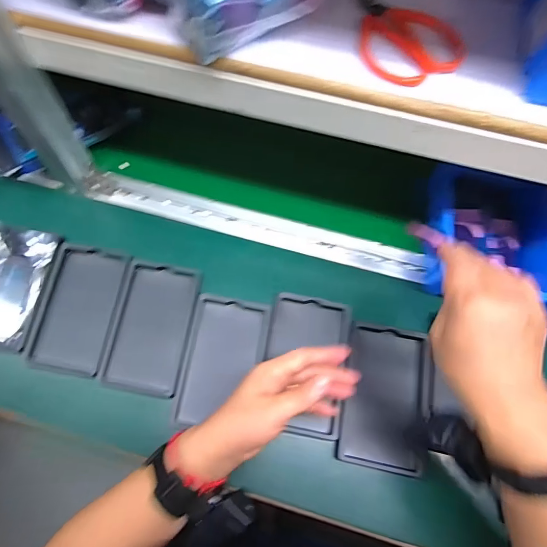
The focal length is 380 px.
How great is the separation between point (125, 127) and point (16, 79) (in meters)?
0.20

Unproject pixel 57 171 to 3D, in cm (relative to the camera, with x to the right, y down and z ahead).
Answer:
(-28.4, -13.5, 48.0)

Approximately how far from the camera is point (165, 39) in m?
0.33

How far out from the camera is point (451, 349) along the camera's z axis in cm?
30.9

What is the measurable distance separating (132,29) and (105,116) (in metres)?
0.25

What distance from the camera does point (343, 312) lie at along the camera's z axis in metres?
0.48

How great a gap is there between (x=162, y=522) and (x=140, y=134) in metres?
0.51

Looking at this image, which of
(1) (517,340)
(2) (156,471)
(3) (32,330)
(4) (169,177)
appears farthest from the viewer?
(4) (169,177)

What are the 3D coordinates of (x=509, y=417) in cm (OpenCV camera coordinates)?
(16.8, 10.4, 29.3)

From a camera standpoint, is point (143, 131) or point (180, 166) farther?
point (180, 166)

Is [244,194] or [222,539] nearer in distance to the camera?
[222,539]

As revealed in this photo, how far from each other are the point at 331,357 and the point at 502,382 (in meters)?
0.13

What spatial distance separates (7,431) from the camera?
0.98 meters

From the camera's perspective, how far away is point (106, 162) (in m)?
0.55

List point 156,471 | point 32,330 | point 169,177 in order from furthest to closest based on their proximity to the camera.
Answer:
1. point 169,177
2. point 32,330
3. point 156,471

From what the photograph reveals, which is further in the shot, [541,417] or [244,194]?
[244,194]

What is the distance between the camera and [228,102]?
0.38 meters

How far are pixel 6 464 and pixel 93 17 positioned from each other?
1.16 m

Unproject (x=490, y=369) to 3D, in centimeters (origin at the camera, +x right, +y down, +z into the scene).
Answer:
(15.6, 7.0, 29.7)

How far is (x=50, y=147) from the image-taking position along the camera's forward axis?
432mm

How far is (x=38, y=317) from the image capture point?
439 millimetres

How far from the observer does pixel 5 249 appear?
46.5cm

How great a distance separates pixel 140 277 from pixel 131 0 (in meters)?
0.28
